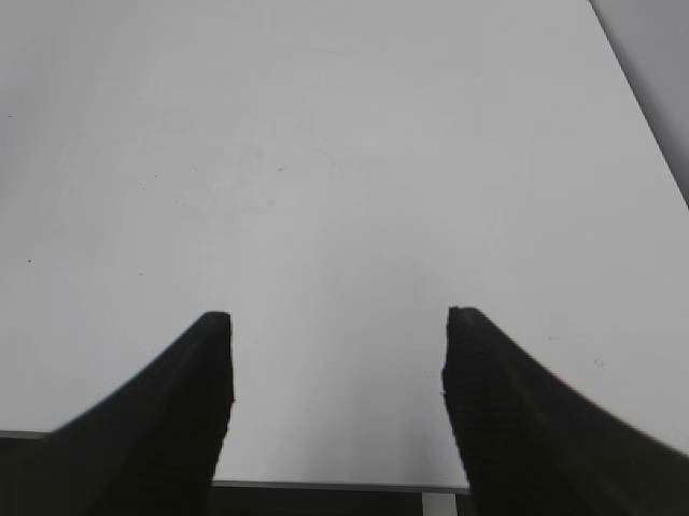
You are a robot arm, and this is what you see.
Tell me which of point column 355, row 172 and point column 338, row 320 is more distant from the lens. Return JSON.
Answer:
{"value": "point column 355, row 172"}
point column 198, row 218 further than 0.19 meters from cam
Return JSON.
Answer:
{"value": true}
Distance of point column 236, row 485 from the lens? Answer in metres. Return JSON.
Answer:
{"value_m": 0.306}
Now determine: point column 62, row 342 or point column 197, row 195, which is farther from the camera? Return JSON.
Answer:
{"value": "point column 197, row 195"}
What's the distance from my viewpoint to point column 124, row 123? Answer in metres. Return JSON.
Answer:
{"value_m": 0.468}
